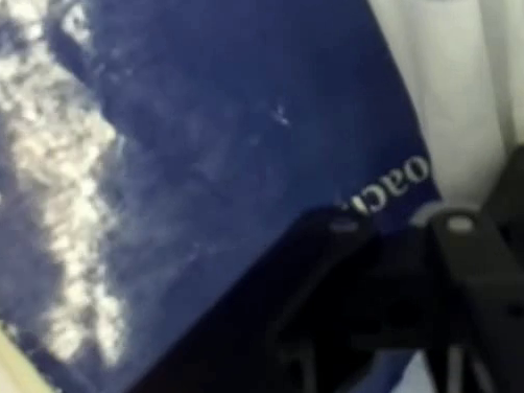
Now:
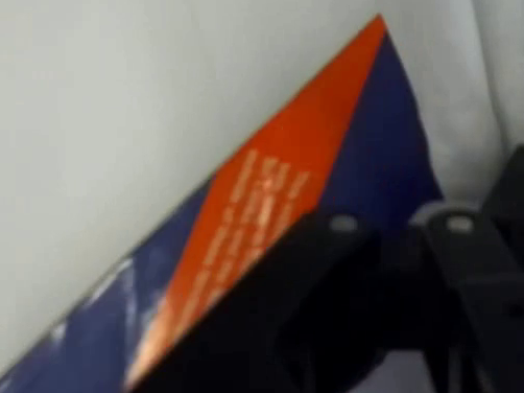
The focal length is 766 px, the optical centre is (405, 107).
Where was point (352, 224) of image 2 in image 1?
on the gripper
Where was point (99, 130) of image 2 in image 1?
out of view
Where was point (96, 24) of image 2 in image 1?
out of view
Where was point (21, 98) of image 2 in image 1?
out of view
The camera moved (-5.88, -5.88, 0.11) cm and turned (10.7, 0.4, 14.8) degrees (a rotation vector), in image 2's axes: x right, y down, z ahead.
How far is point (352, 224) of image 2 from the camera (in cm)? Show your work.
Match in image 1: it moves with the camera, so can't triangulate
Estimated depth ≈ 12.4 cm
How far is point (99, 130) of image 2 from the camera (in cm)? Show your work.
Match in image 1: out of view, so can't triangulate
Estimated depth ≈ 21.7 cm
